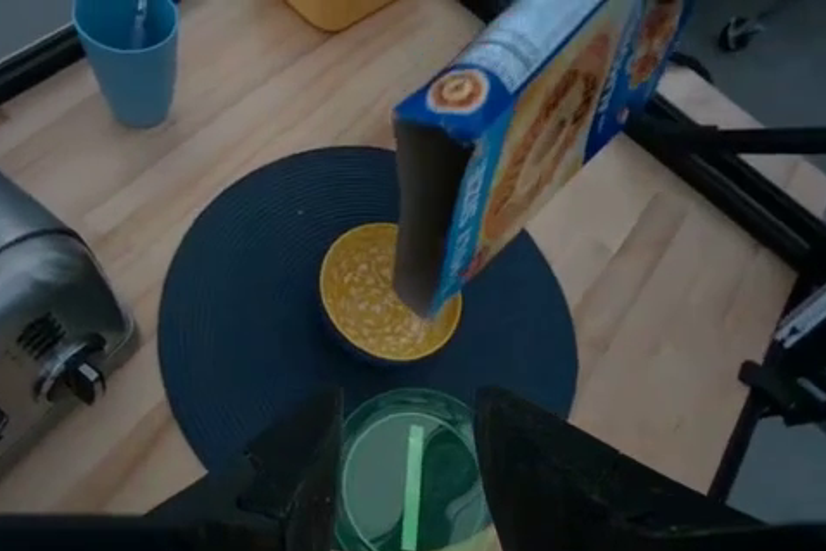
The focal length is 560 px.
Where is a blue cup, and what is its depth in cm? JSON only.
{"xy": [137, 69], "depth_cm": 44.5}
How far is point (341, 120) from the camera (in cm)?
58.5
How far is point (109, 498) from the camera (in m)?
0.403
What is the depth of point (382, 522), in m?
0.444
